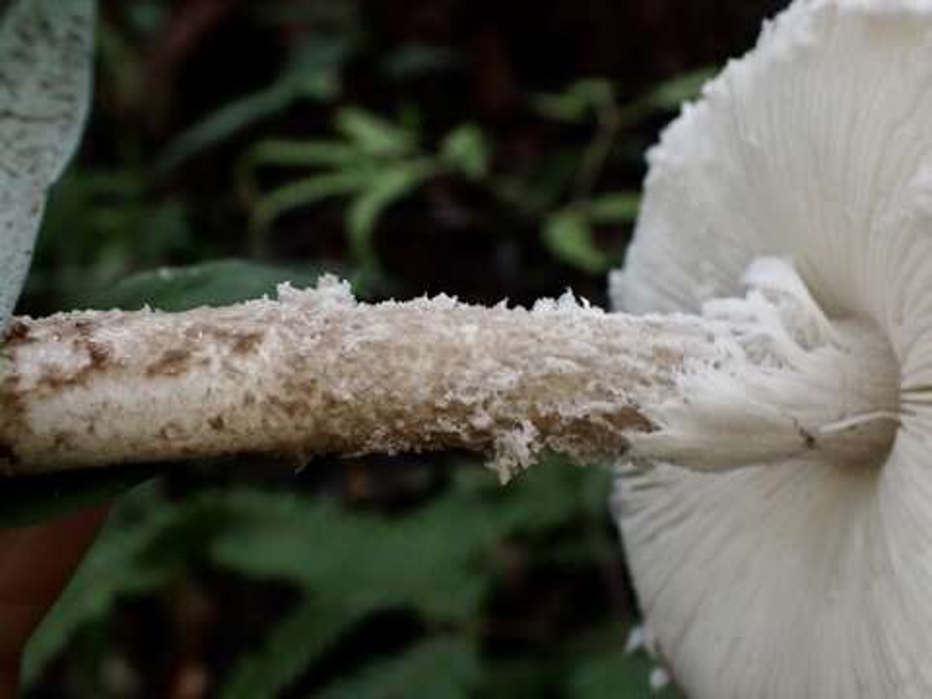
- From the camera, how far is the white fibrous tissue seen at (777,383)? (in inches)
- 6.6 inches.
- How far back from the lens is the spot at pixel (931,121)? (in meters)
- 0.161 meters.
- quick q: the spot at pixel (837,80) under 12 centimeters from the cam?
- No.
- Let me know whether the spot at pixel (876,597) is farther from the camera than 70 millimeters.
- Yes.
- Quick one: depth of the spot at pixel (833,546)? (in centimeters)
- 18.0 centimeters.
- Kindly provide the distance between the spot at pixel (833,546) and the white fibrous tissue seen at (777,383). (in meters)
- 0.022 meters.
